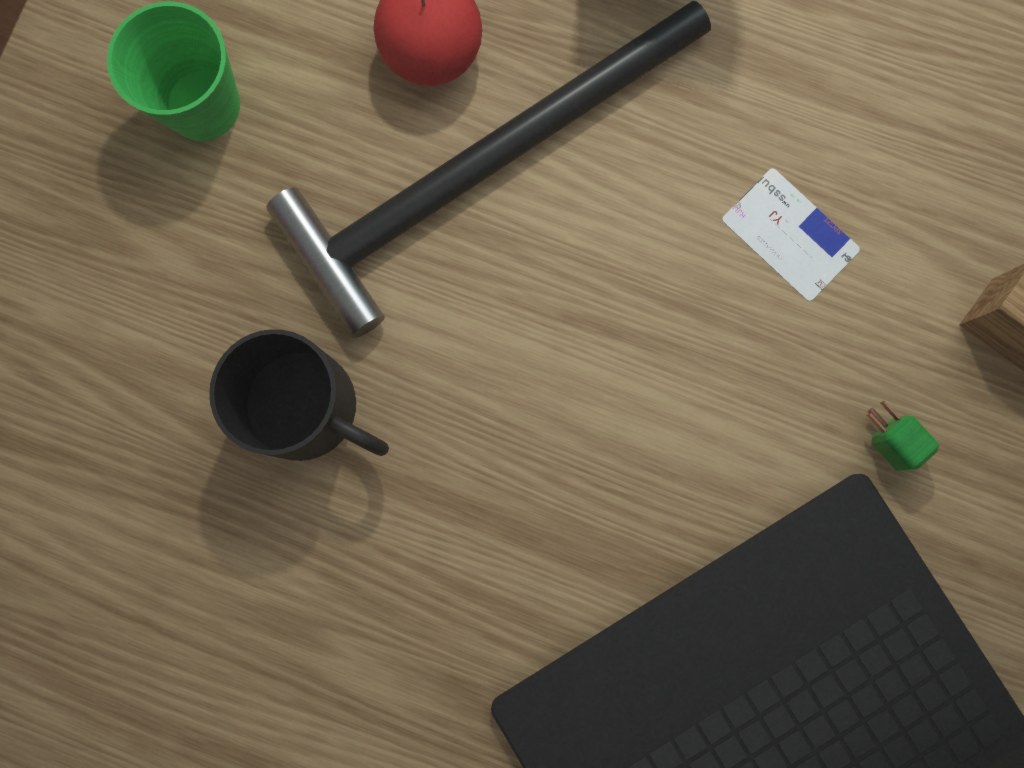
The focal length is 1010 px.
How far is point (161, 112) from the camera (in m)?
0.65
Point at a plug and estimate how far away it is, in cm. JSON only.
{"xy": [902, 440], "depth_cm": 66.5}
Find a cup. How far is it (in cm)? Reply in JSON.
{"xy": [175, 69], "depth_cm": 71.8}
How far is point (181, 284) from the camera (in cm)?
71.5
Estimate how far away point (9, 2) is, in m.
1.53
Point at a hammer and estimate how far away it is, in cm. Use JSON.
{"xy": [465, 170], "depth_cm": 69.9}
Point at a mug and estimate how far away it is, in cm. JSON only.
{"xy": [285, 398], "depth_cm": 70.1}
